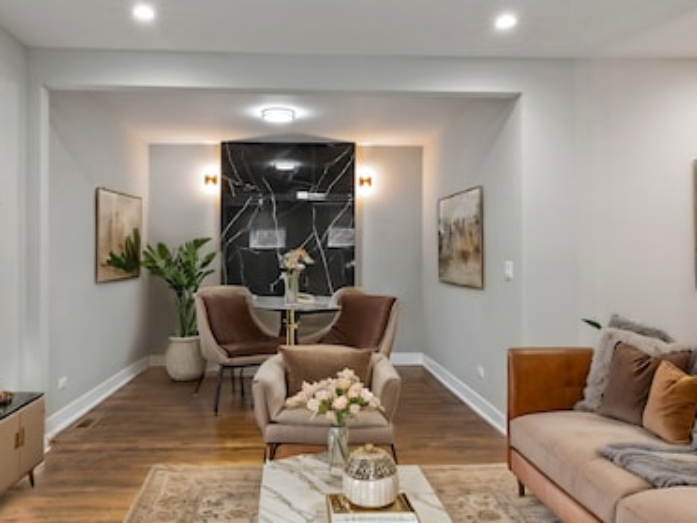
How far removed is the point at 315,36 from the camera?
3905mm

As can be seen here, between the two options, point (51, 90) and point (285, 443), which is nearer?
point (285, 443)

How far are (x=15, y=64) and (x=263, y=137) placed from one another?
3.34 metres

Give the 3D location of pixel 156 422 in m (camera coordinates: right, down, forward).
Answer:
(-1.51, 1.27, 4.73)

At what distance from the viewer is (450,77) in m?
4.35

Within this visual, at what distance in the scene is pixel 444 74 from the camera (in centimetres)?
434

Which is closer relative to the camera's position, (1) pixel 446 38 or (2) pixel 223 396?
(1) pixel 446 38

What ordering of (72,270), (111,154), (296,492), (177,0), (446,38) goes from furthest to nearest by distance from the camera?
(111,154)
(72,270)
(446,38)
(177,0)
(296,492)

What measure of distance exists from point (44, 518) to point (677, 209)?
14.9 ft

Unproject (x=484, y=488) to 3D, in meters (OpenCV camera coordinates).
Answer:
(0.76, 1.28, 3.48)

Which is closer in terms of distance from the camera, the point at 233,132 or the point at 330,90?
the point at 330,90

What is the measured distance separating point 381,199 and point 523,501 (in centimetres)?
472

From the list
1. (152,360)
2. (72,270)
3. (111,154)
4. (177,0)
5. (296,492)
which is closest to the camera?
(296,492)

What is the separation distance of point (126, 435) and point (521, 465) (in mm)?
2755

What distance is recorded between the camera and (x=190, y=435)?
4.41 metres

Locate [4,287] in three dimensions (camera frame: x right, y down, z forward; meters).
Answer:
(-2.15, 0.16, 3.72)

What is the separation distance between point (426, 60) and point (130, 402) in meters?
3.77

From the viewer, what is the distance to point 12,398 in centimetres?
330

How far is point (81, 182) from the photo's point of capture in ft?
16.7

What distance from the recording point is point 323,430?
343cm

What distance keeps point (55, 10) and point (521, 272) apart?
3.43m

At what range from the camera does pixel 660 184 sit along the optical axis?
14.9 ft

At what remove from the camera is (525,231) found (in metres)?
4.42
